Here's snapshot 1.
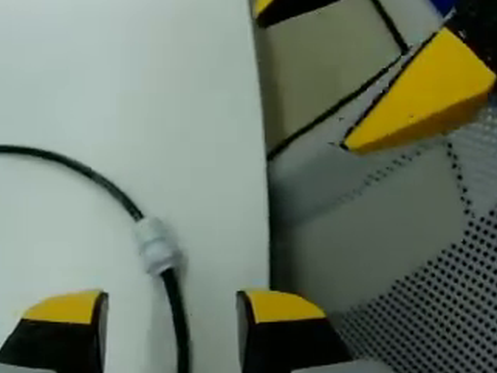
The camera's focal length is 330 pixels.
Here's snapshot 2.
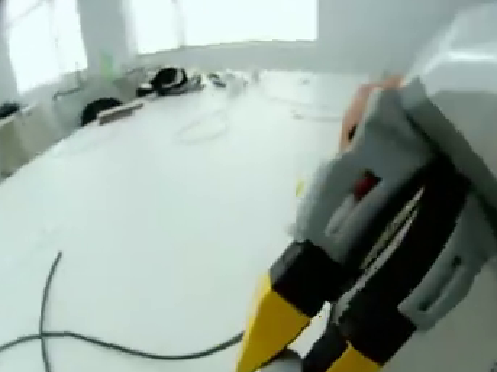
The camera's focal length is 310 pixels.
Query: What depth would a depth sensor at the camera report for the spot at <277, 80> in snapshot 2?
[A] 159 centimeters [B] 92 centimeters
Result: A
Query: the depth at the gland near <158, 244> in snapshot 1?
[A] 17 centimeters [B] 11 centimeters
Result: A
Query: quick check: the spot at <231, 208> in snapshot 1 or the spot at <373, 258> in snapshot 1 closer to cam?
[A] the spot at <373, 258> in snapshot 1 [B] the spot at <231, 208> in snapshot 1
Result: A
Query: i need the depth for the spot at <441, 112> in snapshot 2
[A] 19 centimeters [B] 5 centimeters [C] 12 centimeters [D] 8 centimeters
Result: D
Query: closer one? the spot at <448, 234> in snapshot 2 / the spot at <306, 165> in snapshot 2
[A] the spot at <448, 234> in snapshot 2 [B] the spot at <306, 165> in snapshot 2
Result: A
